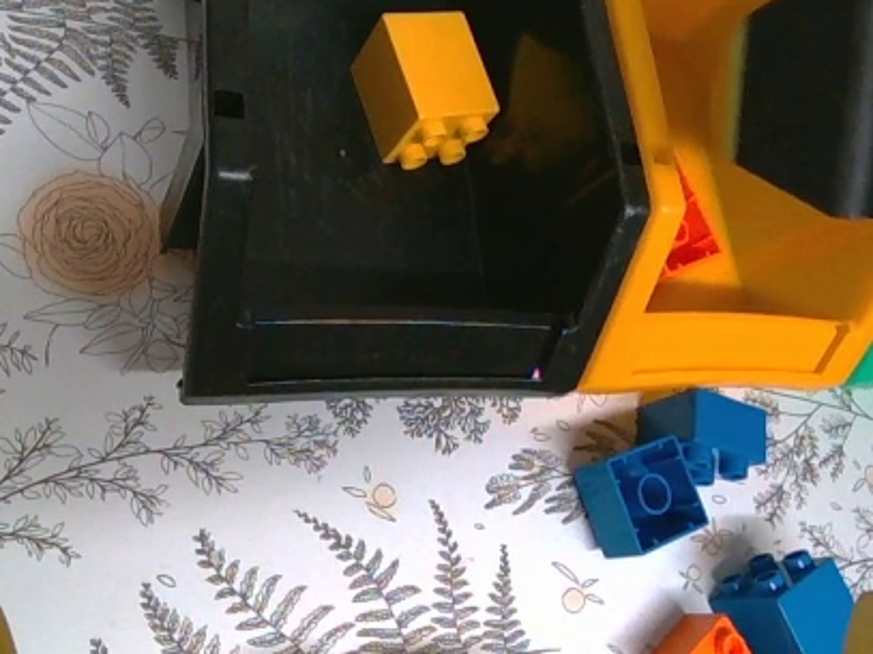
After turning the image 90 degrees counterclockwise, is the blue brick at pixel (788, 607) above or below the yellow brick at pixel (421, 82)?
Above
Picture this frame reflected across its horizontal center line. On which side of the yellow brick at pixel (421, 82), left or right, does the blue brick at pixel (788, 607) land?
Right
